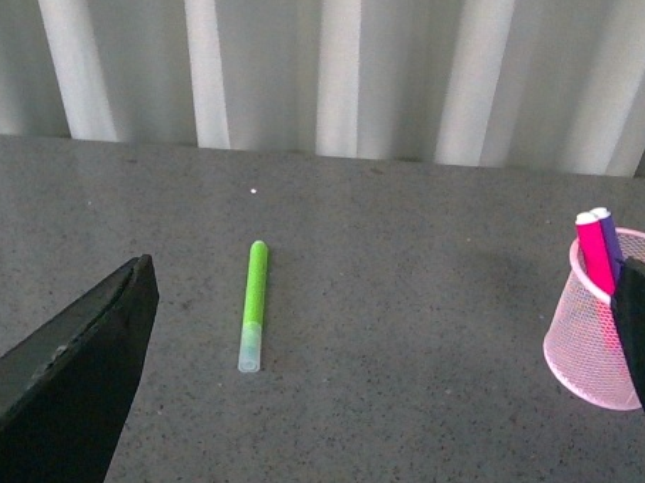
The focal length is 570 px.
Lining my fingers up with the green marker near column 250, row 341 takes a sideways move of 67 millimeters to the left.
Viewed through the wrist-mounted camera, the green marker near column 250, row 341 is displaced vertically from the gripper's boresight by 261 millimeters down.
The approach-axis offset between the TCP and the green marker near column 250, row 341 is 224 millimeters.
